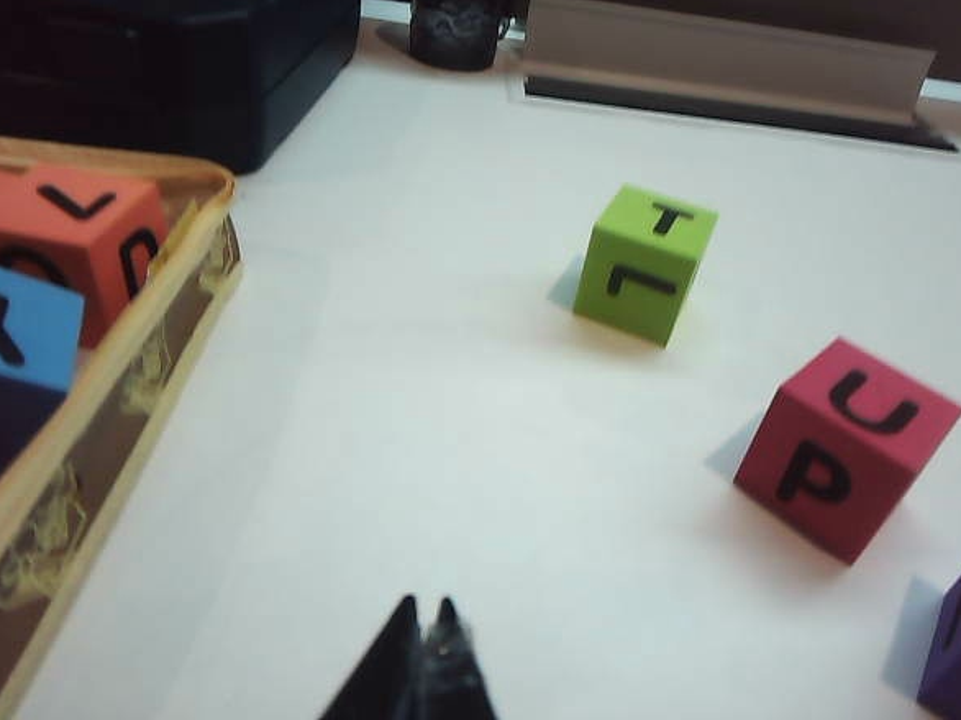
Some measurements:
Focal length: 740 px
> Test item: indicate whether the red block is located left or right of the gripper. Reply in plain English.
With the gripper as reference, the red block sits to the right.
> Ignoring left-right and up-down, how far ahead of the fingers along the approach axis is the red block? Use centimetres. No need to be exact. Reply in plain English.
Depth-wise, along the approach, the red block lies in front of the fingers by 14 centimeters.
